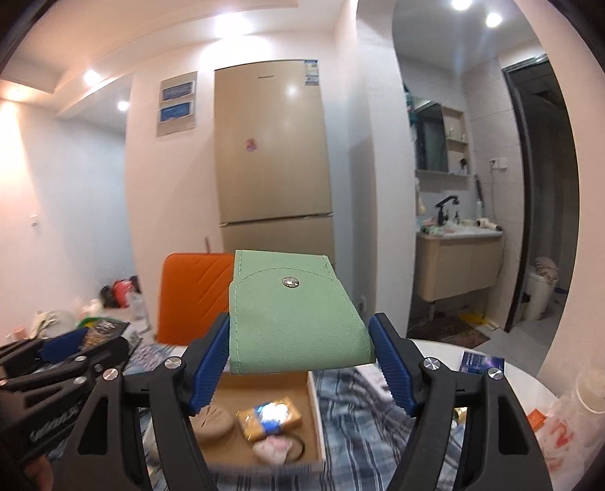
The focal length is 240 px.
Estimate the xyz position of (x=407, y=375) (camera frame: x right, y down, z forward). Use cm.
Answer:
(3.7, 4.6, 6.8)

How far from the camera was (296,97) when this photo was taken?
0.960 m

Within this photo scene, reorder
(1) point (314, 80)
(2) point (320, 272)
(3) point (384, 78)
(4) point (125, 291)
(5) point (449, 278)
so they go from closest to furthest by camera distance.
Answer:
(2) point (320, 272)
(1) point (314, 80)
(3) point (384, 78)
(5) point (449, 278)
(4) point (125, 291)

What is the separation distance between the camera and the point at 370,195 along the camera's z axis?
4.056ft

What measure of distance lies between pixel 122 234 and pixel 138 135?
186.1cm

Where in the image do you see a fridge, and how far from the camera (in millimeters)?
(272, 157), 1006 millimeters

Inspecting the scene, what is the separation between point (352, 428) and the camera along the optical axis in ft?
0.823

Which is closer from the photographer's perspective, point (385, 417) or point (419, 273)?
point (385, 417)

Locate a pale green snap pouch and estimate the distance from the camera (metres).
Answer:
(295, 310), 0.123 metres

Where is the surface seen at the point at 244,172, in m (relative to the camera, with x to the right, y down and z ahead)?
(-0.260, -0.332, 1.007)

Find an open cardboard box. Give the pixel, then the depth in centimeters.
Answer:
[315, 413], 26.5 centimeters

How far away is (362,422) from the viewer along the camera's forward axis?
0.871 ft

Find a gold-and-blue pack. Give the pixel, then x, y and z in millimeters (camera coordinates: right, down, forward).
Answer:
[269,417], at (-47, 247, 270)

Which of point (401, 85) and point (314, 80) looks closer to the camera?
point (314, 80)

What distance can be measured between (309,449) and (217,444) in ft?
0.428

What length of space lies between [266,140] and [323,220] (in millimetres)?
457

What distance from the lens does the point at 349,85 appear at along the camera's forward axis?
1.267m

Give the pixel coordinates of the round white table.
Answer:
(528, 393)

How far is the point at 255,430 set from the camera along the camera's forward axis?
0.245m

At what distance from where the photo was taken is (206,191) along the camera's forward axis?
1.495 m

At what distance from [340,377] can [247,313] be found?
13.13 inches

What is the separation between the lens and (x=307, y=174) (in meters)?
1.034

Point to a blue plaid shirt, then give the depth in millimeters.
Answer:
(364,436), 234 millimeters
